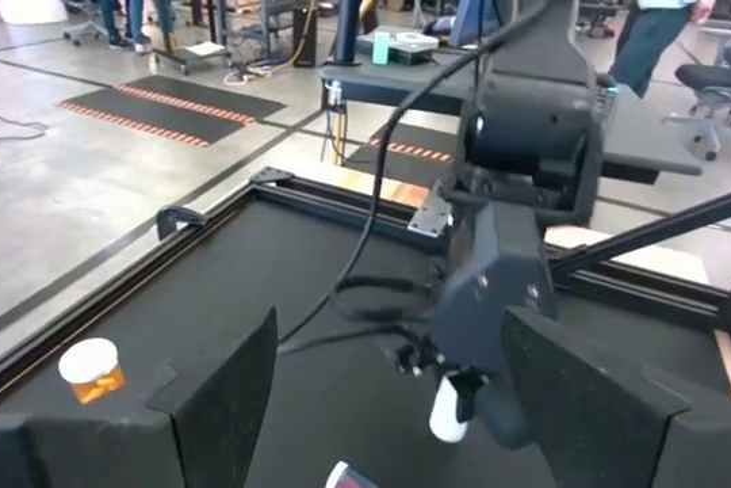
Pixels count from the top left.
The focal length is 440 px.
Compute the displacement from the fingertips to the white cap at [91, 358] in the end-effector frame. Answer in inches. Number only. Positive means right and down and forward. (-9.6, +6.7, +9.2)
